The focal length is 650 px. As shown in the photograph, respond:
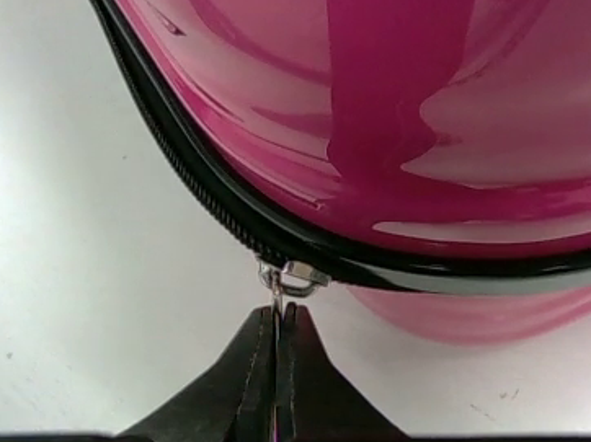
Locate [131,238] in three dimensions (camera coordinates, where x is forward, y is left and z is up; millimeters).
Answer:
(279, 71, -8)

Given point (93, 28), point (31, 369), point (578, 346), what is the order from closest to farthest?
point (578, 346) → point (31, 369) → point (93, 28)

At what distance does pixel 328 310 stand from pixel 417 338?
0.04 meters

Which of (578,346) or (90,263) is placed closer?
(578,346)

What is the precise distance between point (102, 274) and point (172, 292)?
35 millimetres

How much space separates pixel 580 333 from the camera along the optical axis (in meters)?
0.21

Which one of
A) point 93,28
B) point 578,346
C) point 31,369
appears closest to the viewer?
point 578,346

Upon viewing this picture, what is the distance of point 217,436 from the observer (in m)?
0.08

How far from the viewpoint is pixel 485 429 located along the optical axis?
0.692 ft

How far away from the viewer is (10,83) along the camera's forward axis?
0.34 m

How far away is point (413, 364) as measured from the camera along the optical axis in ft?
0.74

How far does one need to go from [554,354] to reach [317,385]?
0.15 m

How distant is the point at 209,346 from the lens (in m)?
0.25

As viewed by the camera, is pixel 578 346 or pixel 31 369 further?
pixel 31 369

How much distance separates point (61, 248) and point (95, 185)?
0.107 ft

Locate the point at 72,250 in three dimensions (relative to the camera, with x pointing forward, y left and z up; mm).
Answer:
(285, 98, -13)

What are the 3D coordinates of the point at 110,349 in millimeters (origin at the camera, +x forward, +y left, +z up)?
(261, 75, -52)

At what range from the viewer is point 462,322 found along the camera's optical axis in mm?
221

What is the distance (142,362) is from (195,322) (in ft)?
0.09

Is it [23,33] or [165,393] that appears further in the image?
[23,33]

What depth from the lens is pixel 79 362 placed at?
0.859 ft

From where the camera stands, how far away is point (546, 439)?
0.03 m

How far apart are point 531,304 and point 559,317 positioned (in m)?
0.01
